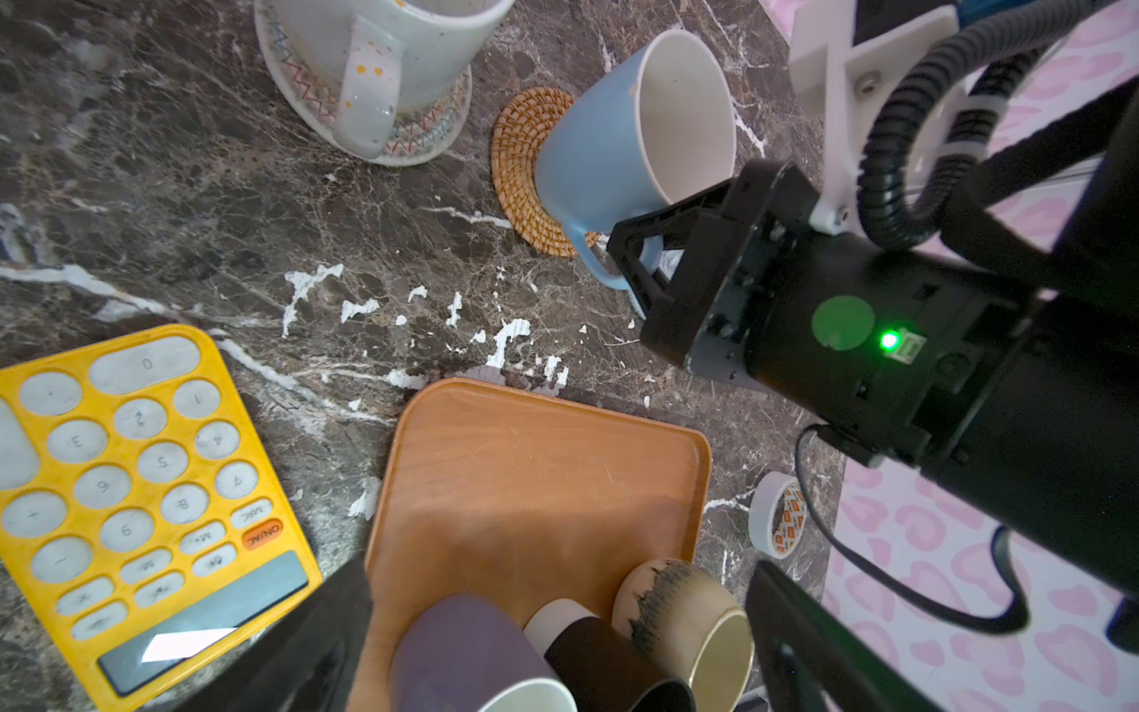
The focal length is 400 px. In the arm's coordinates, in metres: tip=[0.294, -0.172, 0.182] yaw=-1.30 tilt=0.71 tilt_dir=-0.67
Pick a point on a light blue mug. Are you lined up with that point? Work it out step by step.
Light blue mug: at (610, 161)
Going straight down, the gripper lands at: (381, 431)
Gap right in the picture ~ 0.092 m
Gap up in the picture ~ 0.134 m
Picture right, in the arm's axes = (cos(yaw), sin(yaw)) = (cos(-1.30), sin(-1.30)) = (0.267, -0.964)
Picture up, in the arm's axes = (-sin(yaw), cos(yaw)) = (0.964, 0.267)
Move = gap right * picture right + gap up * picture up = 0.092 * (0.267, -0.964) + 0.134 * (0.964, 0.267) = (0.154, -0.053) m
New position = tip + move = (0.294, -0.172) + (0.154, -0.053) = (0.448, -0.225) m
Distance to move = sqrt(0.154**2 + (-0.053)**2) = 0.163 m
Lined up (within 0.02 m)? 0.163 >= 0.02, so no
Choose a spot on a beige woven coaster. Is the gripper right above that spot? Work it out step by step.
Beige woven coaster: at (425, 132)
Going straight down, the gripper lands at: (381, 431)
Gap right in the picture ~ 0.027 m
Gap up in the picture ~ 0.162 m
Picture right, in the arm's axes = (cos(yaw), sin(yaw)) = (cos(-1.30), sin(-1.30)) = (0.267, -0.964)
Picture up, in the arm's axes = (-sin(yaw), cos(yaw)) = (0.964, 0.267)
Move = gap right * picture right + gap up * picture up = 0.027 * (0.267, -0.964) + 0.162 * (0.964, 0.267) = (0.163, 0.017) m
New position = tip + move = (0.294, -0.172) + (0.163, 0.017) = (0.457, -0.155) m
Distance to move = sqrt(0.163**2 + 0.017**2) = 0.164 m
Lined up (within 0.02 m)? 0.164 >= 0.02, so no
